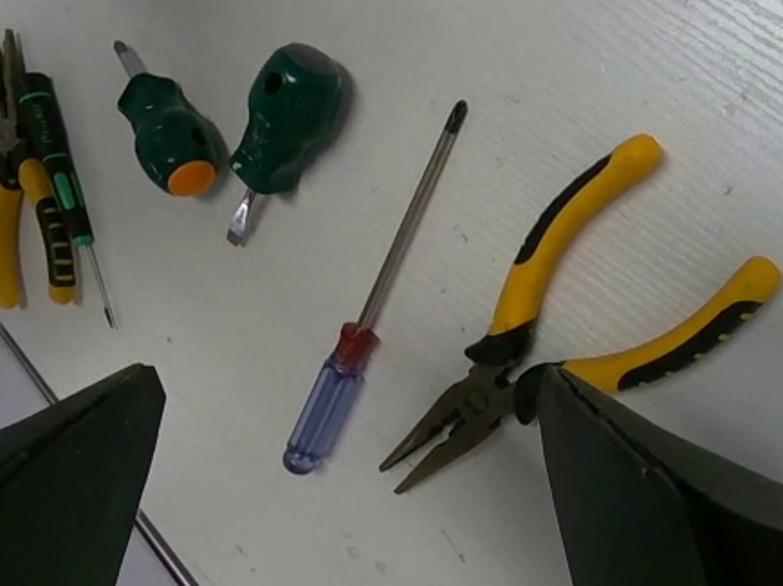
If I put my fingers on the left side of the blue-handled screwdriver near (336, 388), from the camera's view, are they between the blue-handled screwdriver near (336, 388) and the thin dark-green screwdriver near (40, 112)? Yes
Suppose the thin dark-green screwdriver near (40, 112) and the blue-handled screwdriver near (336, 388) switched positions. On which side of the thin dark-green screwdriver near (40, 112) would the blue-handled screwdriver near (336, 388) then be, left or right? Left
